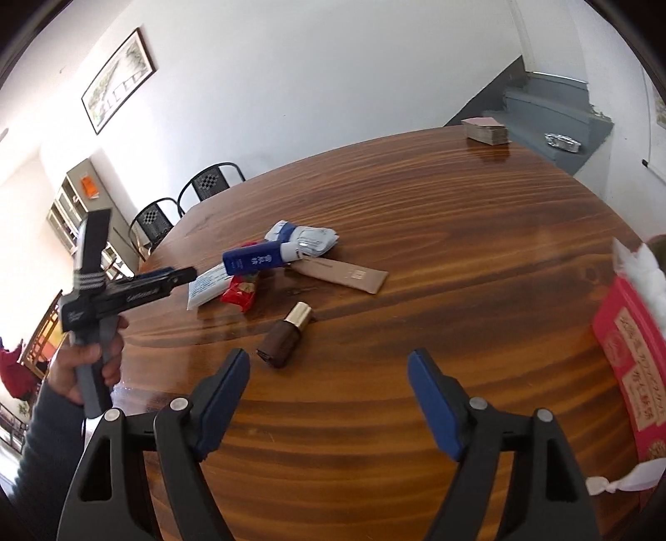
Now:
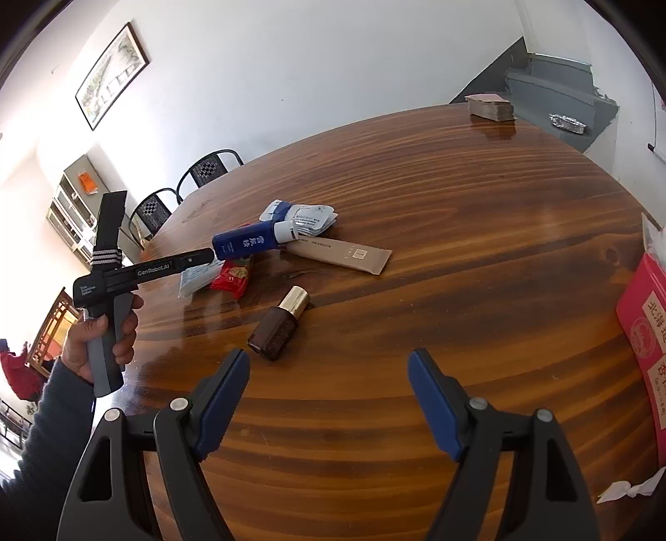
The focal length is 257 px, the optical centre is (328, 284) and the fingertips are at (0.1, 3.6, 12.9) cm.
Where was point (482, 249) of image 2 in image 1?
[469, 271]
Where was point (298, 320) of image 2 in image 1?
[302, 332]
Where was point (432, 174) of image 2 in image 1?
[426, 199]
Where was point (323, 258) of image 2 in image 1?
[325, 277]
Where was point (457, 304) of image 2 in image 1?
[444, 319]
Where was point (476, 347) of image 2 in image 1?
[460, 357]
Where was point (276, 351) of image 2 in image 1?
[282, 359]
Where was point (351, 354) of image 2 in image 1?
[350, 363]
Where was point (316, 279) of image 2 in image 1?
[318, 295]
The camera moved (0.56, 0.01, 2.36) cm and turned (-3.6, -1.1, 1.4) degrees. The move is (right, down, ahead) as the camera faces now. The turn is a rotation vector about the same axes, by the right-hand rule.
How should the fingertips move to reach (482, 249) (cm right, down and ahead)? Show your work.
In image 1: (469, 271)
Lens distortion: too large to triangulate
Depth by eye ≈ 17.9 cm
Right of the camera ≈ 12.5 cm
Down from the camera ≈ -2.8 cm
Offset = (right, down, depth) - fingertips = (12.5, -2.8, 17.9) - (0.1, 3.6, 12.9) = (12.4, -6.4, 5.0) cm
Is that point where the fingertips would close? no
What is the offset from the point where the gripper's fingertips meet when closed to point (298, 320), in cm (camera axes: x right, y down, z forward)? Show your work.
In image 1: (302, 332)
Lens distortion: small
Corrected for the turn = (302, 332) rotated by (3.6, 1.1, -1.4) degrees = (308, 316)
Parallax in x = 308 - 298 = 10 px
Pixels from centre = 308 - 328 = -20 px
Depth = (focal length × move right - pixels from centre × move ahead) / parallax = (257 × 0.56 - (-20) × 2.36) / 10 = (143.92 - (-47.2)) / 10 = 191.12 / 10 = 19.1 cm
Right of the camera = (x - centre x) × depth / focal length = (298 - 328) × 19.1 / 257 = -2.2 cm
Down from the camera = (y - centre y) × depth / focal length = (320 - 284) × 19.1 / 257 = 2.7 cm
Offset = (right, down, depth) - fingertips = (-2.2, 2.7, 19.1) - (0.1, 3.6, 12.9) = (-2.3, -0.9, 6.2) cm
Is that point where the fingertips would close? no
